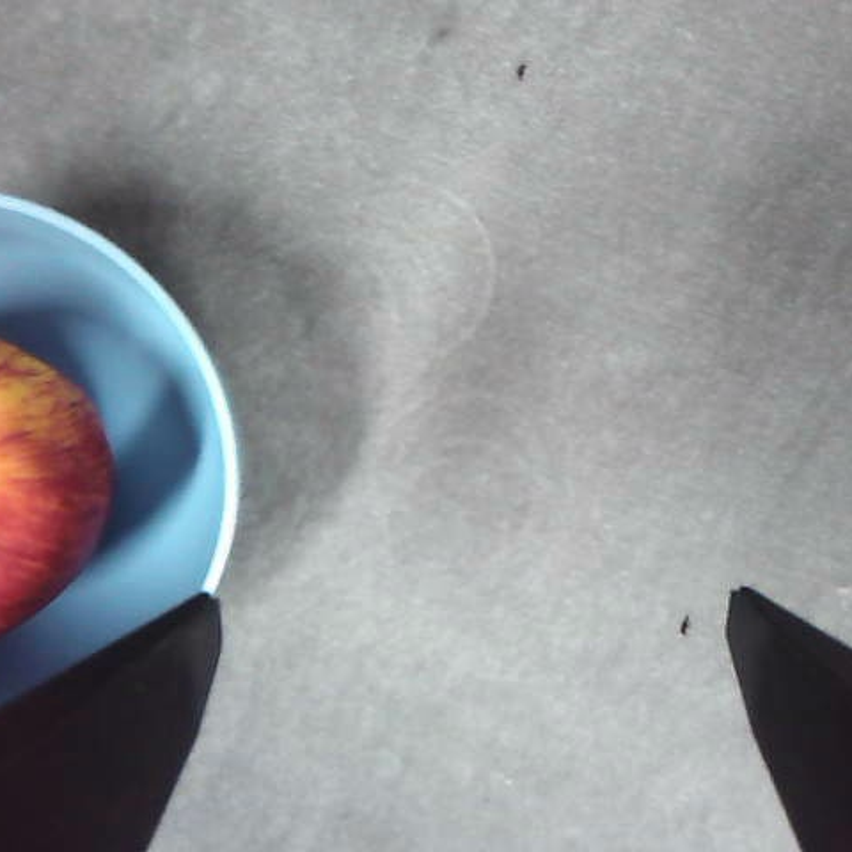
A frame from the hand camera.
**Question:** how far is the apple located at (2, 451) off the gripper centerline, left or right? Tell me briefly.
**Answer:** About 9.5 cm to the left, I think.

**Question:** how far in front of the tool tip is the apple located at (2, 451), along the approach
Tell me briefly.
**Answer:** About 4.4 cm along the axis.

